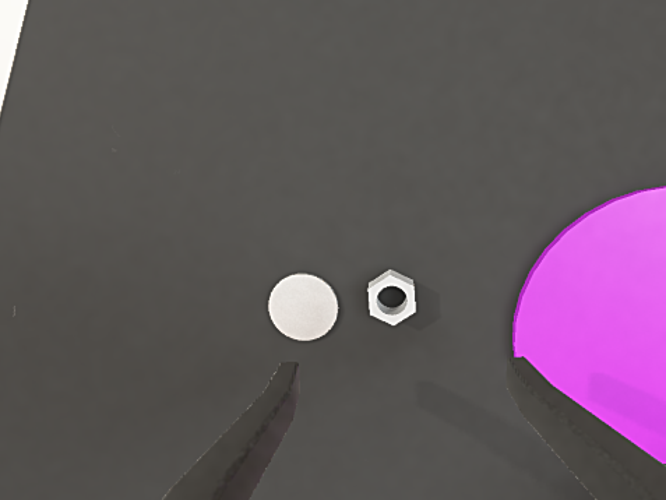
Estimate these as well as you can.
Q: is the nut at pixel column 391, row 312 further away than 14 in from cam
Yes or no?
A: no
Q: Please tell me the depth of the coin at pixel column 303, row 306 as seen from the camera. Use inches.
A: 7.6 in
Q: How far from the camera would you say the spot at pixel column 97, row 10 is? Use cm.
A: 18.2 cm
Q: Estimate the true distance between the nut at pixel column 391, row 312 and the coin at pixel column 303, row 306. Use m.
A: 0.032 m
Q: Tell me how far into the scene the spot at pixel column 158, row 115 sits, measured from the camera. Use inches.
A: 7.4 in
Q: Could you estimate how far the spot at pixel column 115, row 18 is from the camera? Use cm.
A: 18.2 cm
